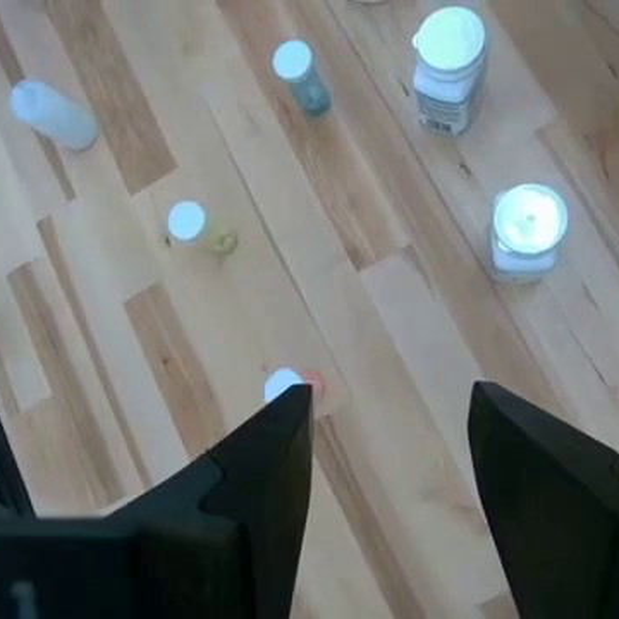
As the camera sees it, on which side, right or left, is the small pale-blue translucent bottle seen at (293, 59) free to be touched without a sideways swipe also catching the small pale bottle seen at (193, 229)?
right
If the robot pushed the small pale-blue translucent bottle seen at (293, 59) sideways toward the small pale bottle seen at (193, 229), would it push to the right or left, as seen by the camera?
left
